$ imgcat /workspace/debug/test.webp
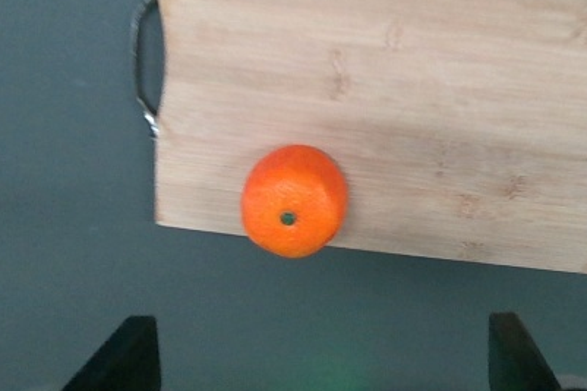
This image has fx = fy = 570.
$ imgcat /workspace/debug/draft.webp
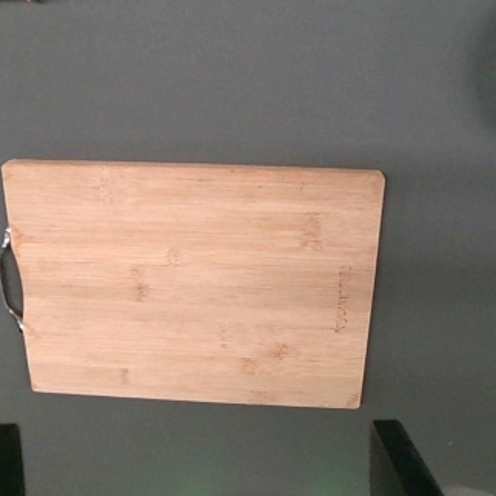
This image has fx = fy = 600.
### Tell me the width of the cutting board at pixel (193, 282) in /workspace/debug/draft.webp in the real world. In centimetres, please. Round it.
33

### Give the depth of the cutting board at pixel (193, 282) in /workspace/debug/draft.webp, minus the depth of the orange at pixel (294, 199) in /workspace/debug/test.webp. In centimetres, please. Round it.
20

